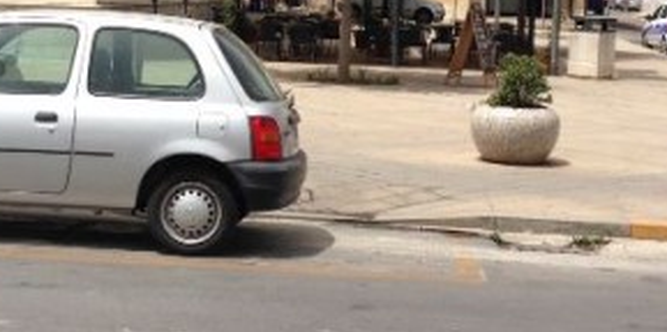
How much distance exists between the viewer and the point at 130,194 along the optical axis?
9623 mm

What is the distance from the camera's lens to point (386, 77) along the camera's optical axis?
84.7 feet

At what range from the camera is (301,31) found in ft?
98.4

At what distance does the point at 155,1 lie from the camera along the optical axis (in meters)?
31.7

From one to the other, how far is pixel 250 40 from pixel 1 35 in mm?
20813

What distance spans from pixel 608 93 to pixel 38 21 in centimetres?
1653

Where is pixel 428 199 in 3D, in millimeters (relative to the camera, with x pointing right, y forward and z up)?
(749, 12306, -264)

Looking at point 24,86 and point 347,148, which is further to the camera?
point 347,148

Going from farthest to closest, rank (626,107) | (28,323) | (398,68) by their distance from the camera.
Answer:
(398,68)
(626,107)
(28,323)

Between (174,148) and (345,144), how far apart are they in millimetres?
6615

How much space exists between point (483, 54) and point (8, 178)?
18.1 meters

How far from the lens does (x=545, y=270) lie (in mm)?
9927

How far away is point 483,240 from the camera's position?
1111 centimetres

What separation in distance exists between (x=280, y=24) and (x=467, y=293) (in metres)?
22.5

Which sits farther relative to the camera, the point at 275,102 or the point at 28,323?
the point at 275,102

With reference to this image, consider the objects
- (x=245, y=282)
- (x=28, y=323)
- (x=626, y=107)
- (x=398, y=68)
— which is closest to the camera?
(x=28, y=323)

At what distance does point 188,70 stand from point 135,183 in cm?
80

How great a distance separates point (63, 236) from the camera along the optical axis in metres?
10.3

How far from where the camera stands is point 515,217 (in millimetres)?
11504

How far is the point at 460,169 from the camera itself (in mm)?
14318

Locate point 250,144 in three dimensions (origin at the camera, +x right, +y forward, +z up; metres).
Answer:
(-0.51, 9.53, 0.14)

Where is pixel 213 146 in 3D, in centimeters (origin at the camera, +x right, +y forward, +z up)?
(-74, 949, 12)

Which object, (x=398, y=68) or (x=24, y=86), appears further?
(x=398, y=68)
